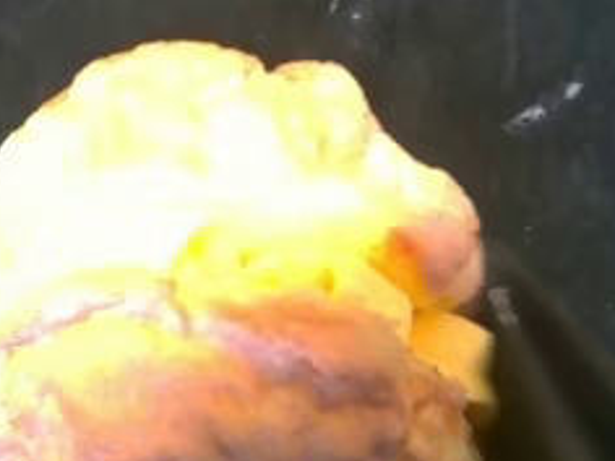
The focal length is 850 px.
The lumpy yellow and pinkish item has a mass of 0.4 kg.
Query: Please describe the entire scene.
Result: A lumpy, irregular item fills much of the left and lower parts of the view, with its upper part washed out to white and yellow and its lower part pinkish-brown. The surface behind it is dark and bears several pale marks. A blurred dark shape extends along the lower right.
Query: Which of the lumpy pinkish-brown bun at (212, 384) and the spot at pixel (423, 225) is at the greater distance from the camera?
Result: the spot at pixel (423, 225)
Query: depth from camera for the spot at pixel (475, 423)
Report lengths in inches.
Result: 3.9 inches
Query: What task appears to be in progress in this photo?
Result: The camera is close to a lumpy item on a dark surface, possibly in order to handle it, although the exact task is unclear.
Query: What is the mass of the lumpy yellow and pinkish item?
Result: The mass of the lumpy yellow and pinkish item is 0.4 kg.
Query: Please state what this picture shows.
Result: The picture shows a close view of a brightly lit, lumpy yellow and pinkish-brown item against a dark surface with a few pale marks.
